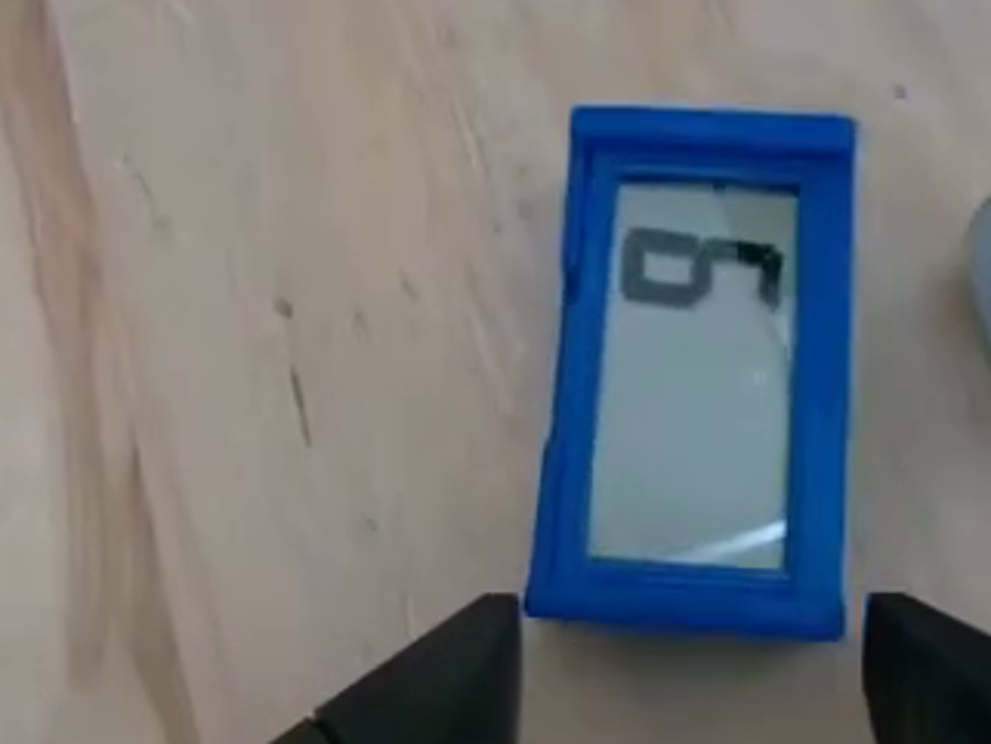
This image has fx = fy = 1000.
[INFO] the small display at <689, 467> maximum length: 46 millimetres
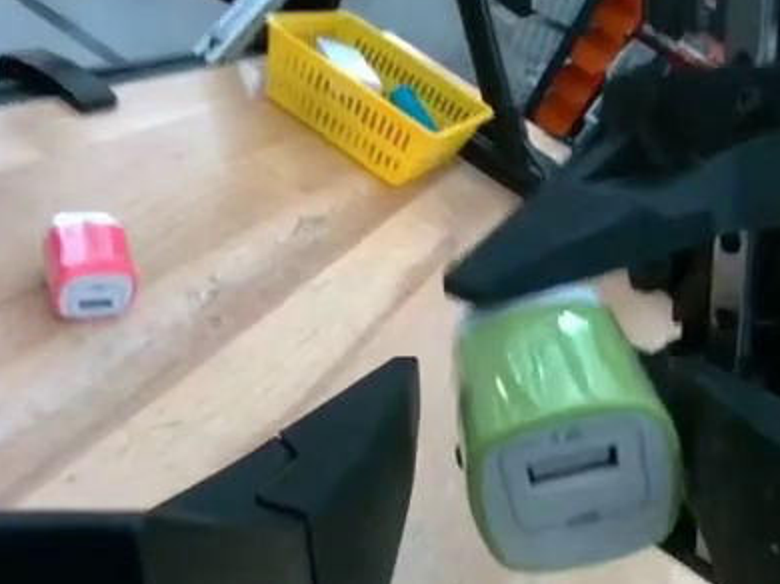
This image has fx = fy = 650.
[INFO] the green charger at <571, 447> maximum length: 41 millimetres
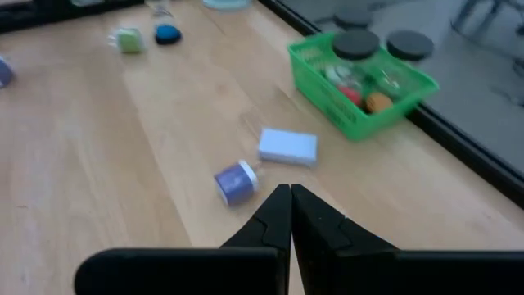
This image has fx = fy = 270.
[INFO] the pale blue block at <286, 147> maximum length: 61 millimetres
